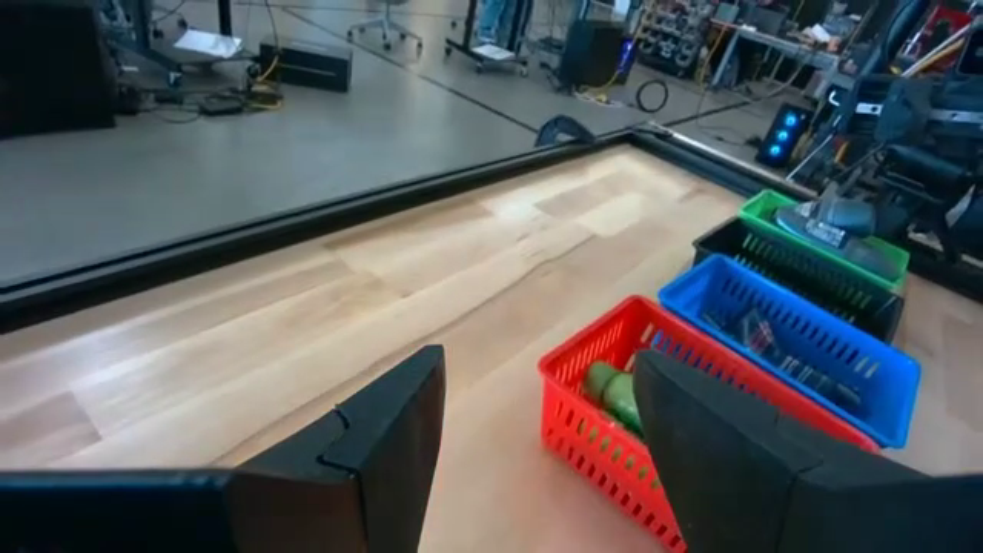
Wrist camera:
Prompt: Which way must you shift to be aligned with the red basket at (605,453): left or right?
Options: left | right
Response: right

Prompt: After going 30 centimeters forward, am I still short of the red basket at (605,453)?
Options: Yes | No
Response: No

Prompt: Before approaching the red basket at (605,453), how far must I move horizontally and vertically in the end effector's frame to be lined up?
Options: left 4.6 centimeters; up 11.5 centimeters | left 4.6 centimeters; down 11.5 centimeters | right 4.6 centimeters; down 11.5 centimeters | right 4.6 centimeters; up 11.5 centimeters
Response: right 4.6 centimeters; down 11.5 centimeters

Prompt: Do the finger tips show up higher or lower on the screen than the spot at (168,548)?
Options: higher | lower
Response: higher

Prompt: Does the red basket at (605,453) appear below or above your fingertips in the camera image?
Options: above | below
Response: below

